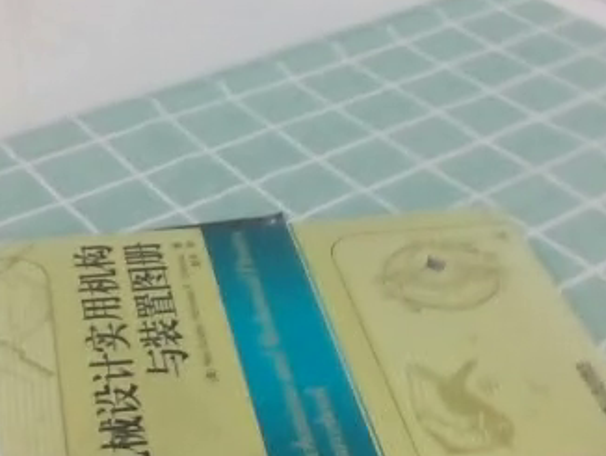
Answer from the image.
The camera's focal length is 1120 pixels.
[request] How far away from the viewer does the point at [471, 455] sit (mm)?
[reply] The point at [471, 455] has a depth from the camera of 427 mm.
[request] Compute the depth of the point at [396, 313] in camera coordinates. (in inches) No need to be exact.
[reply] The distance between the lens and the point at [396, 313] is 19 in.
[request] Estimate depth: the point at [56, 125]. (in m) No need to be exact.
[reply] From the lens, the point at [56, 125] is about 0.64 m away.
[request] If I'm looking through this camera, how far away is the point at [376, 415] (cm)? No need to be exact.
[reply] The z-distance from the camera to the point at [376, 415] is 44 cm.
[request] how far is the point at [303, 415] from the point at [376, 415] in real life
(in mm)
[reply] A straight line from the point at [376, 415] to the point at [303, 415] would be 29 mm long.
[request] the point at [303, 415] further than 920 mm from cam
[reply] no
